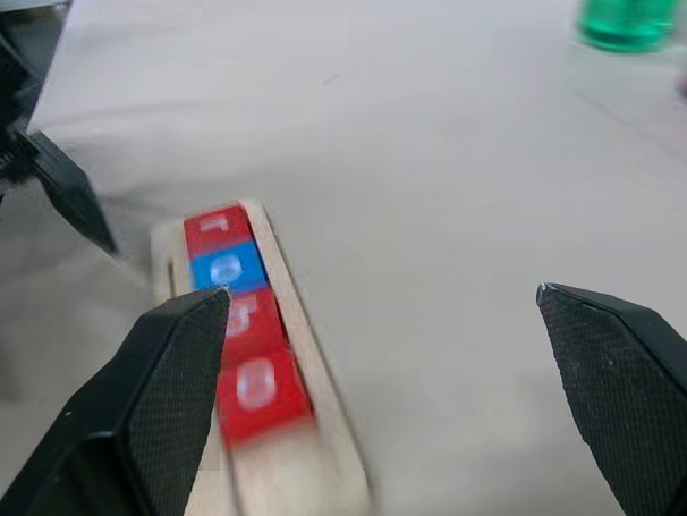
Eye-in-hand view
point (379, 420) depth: 0.16 m
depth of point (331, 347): 0.18 m
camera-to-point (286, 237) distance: 0.23 m
